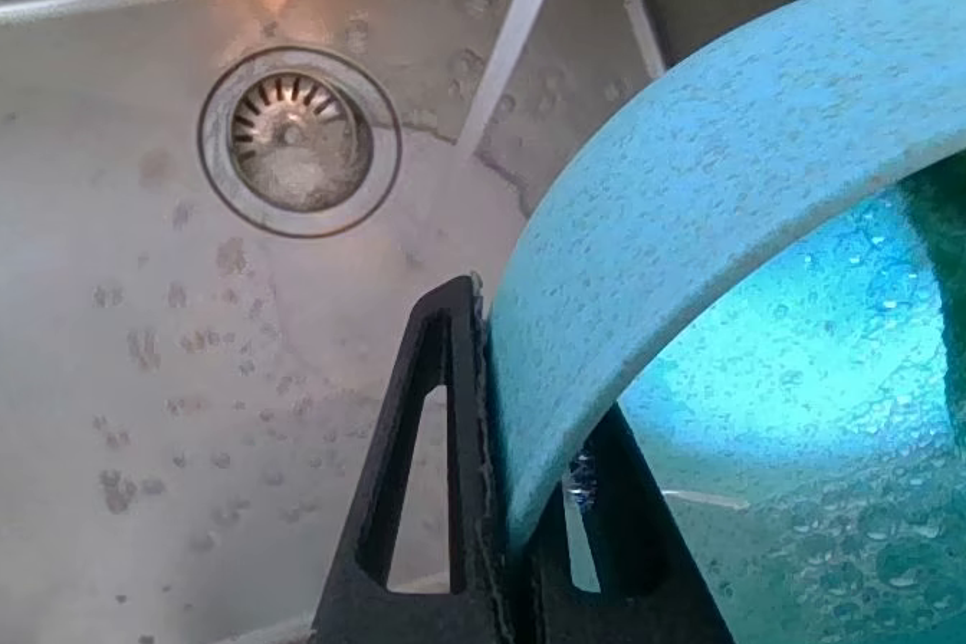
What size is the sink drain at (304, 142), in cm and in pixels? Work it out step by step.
Real span ≈ 11.2 cm
Endpoints: (200, 142), (398, 142)
Span in pixels = 398 - 200 = 198 px
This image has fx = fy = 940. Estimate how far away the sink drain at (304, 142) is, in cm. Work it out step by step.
Depth = focal length × real span / span in pixels = 940 × 11.2 / 198 = 53.2 cm
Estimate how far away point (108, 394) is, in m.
0.482
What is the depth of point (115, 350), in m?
0.487
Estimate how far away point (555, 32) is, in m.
0.575
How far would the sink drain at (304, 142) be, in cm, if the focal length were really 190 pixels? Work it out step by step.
Depth = focal length × real span / span in pixels = 190 × 11.2 / 198 = 10.7 cm
